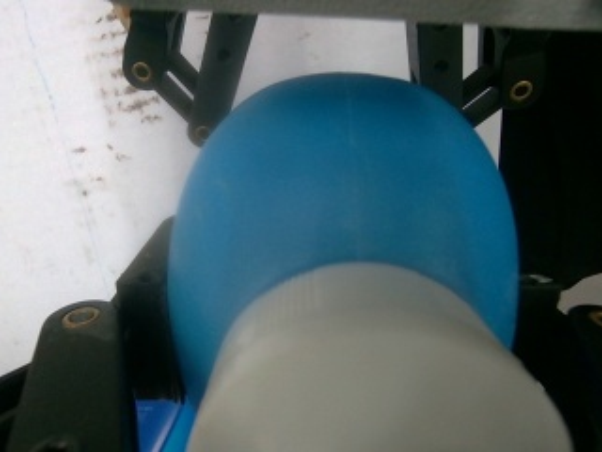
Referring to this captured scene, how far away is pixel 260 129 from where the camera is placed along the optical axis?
0.271ft

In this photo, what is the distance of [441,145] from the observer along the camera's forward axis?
0.271 feet

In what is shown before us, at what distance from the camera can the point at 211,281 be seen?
81mm

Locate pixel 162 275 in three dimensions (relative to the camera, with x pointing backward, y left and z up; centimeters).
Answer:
(-9.2, 3.2, -1.1)

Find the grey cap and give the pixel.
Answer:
(377, 387)

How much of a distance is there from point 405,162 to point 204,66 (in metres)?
0.057

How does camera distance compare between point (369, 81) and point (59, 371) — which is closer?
point (59, 371)

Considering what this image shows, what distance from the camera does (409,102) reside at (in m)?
0.085

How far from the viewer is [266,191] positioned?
0.078m

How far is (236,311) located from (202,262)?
13 mm

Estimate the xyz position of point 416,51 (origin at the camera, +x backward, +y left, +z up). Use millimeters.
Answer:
(-99, -28, 42)

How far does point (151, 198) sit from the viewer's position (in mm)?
293

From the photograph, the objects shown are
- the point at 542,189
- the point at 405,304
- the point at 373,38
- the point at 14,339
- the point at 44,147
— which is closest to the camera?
the point at 405,304

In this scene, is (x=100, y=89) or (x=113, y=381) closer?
(x=113, y=381)

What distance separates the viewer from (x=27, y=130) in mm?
277

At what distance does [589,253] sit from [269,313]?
18.07 inches

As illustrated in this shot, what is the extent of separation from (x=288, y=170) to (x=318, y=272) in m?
0.021

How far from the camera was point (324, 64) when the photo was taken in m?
0.262
